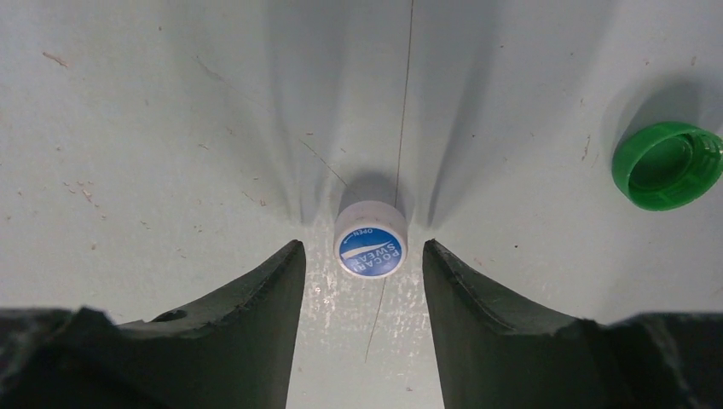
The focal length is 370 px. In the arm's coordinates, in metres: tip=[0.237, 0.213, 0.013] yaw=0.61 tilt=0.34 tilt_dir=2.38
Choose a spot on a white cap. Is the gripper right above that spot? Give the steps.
White cap: at (370, 227)
Where the gripper would land: (362, 249)
Error right in the picture: about 0.004 m
Error up in the picture: about 0.014 m
Picture right, in the arm's axes = (cos(yaw), sin(yaw)) = (cos(0.61), sin(0.61)) = (0.820, 0.573)
Picture up, in the arm's axes = (-sin(yaw), cos(yaw)) = (-0.573, 0.820)
Move = error right * picture right + error up * picture up = 0.004 * (0.820, 0.573) + 0.014 * (-0.573, 0.820) = (-0.005, 0.014) m
Target = tip + move = (0.237, 0.213) + (-0.005, 0.014) = (0.232, 0.227) m
Distance to move = sqrt((-0.005)^2 + 0.014^2) = 0.015 m
Lined up (within 0.02 m)? 0.015 < 0.02, so yes
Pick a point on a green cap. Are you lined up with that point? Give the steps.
Green cap: at (668, 158)
Where the gripper would land: (362, 249)
Error right in the picture: about 0.110 m
Error up in the picture: about 0.038 m
Picture right, in the arm's axes = (cos(yaw), sin(yaw)) = (cos(0.61), sin(0.61)) = (0.820, 0.573)
Picture up, in the arm's axes = (-sin(yaw), cos(yaw)) = (-0.573, 0.820)
Move = error right * picture right + error up * picture up = 0.110 * (0.820, 0.573) + 0.038 * (-0.573, 0.820) = (0.068, 0.094) m
Target = tip + move = (0.237, 0.213) + (0.068, 0.094) = (0.305, 0.307) m
Distance to move = sqrt(0.068^2 + 0.094^2) = 0.116 m
Lined up (within 0.02 m)? 0.116 >= 0.02, so no
